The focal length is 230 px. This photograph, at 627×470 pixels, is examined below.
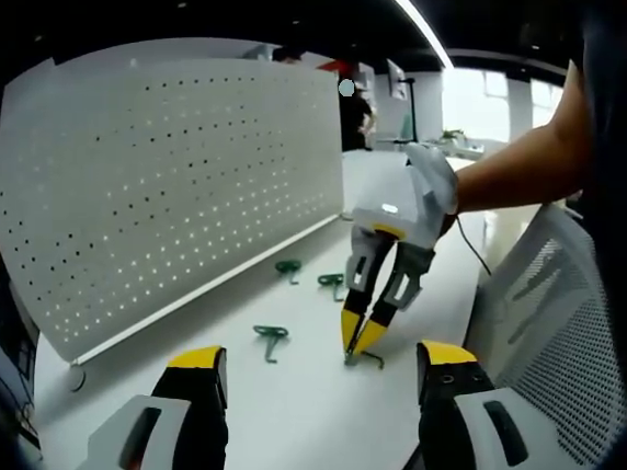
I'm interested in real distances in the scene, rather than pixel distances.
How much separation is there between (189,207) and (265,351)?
0.230 metres

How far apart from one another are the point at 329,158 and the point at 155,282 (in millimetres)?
443

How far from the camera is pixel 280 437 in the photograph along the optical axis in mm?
151

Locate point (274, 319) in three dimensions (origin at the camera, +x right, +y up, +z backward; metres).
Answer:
(-0.053, -0.114, -0.299)

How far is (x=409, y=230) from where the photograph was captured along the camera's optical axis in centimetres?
15.7

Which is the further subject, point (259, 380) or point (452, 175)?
point (259, 380)

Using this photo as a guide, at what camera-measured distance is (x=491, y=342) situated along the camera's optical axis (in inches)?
8.17

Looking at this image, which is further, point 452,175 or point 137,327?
point 137,327

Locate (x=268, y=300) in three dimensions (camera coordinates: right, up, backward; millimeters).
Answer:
(-68, -98, -335)

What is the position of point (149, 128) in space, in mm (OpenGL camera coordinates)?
(-221, 144, -232)

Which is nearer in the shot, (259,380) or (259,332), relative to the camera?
(259,380)

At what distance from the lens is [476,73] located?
325.4 centimetres

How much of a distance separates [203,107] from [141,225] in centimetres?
19.1

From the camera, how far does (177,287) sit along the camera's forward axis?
12.58 inches

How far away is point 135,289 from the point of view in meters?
0.264

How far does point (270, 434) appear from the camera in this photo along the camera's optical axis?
154 millimetres

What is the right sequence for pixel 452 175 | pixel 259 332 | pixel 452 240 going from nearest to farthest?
pixel 452 175
pixel 259 332
pixel 452 240

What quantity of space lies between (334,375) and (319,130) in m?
0.463

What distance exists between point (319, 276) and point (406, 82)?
86.50 inches

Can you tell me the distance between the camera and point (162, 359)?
0.227 meters

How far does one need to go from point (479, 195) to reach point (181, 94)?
0.415 meters

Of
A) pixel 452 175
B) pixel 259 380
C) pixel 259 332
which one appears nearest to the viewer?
pixel 452 175

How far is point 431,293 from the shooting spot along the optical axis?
308 millimetres
